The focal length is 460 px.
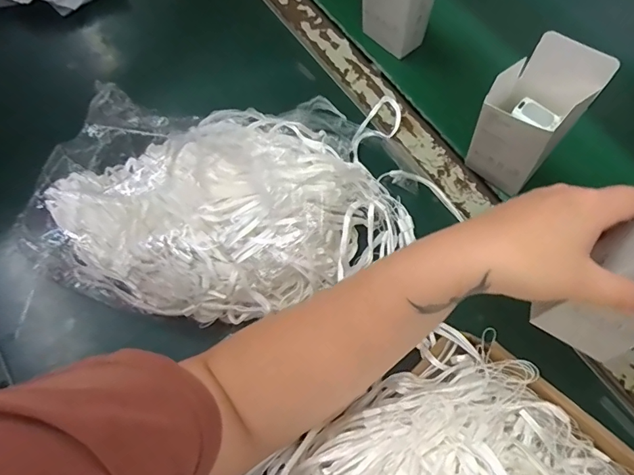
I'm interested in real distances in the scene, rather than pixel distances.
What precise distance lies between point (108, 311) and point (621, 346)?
0.402 meters

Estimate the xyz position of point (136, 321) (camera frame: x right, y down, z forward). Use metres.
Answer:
(-0.154, 0.072, 0.407)

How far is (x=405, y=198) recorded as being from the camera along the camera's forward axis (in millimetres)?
452

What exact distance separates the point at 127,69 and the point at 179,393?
519mm

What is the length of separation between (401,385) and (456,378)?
0.136 ft

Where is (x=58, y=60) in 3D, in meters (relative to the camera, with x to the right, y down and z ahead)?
(-0.346, -0.240, 0.649)

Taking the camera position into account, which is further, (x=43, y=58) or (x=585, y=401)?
(x=43, y=58)

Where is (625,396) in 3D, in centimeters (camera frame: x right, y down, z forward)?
(25.3, 13.0, 35.3)

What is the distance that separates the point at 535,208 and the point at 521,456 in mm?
189

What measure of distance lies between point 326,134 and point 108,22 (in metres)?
0.354

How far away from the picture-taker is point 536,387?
326 mm

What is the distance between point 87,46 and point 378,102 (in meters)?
0.367

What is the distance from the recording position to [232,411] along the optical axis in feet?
1.023

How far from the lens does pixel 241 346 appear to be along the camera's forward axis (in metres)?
0.316

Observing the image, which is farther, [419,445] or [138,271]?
[138,271]

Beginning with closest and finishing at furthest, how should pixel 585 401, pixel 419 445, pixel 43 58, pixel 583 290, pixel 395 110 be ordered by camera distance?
pixel 583 290, pixel 419 445, pixel 585 401, pixel 395 110, pixel 43 58

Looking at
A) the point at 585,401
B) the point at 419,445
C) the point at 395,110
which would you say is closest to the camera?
the point at 419,445

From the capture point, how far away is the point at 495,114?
14.81 inches

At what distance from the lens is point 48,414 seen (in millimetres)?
232

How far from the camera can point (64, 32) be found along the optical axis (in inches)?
23.65

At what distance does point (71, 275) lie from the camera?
43.1cm

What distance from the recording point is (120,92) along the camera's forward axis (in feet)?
1.526

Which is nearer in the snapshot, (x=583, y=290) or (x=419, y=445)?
(x=583, y=290)
